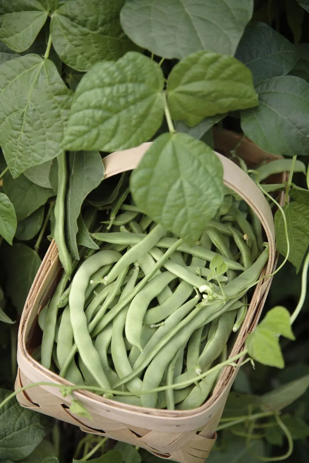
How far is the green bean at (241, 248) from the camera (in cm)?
159.3
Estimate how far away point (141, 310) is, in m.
1.539
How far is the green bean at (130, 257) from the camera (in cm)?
155.7
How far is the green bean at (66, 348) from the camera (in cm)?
154.0
